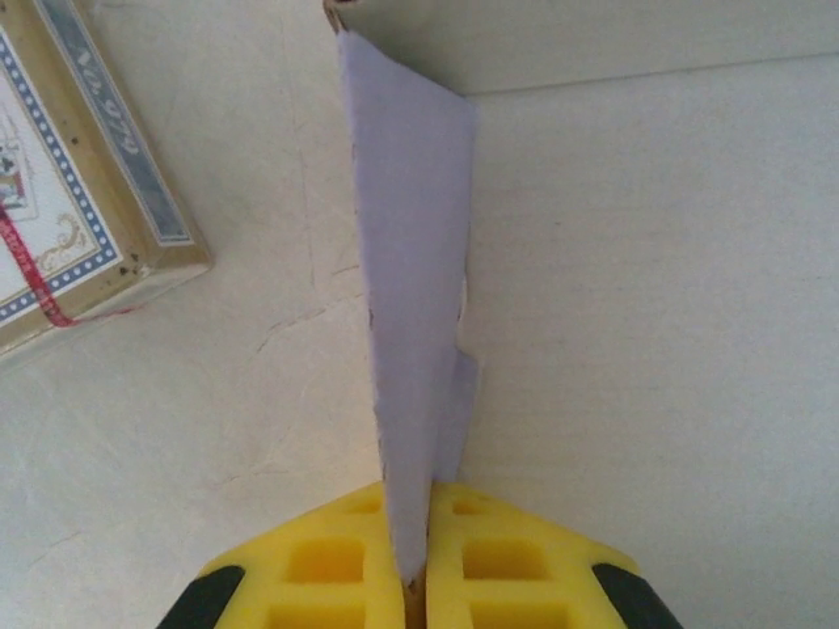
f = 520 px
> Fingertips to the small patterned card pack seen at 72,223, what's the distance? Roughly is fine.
around 0.07m
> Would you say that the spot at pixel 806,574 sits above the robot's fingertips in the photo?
no
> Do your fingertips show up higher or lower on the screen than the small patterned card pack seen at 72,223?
lower
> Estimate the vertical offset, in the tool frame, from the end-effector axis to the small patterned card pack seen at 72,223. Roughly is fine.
0.05m up
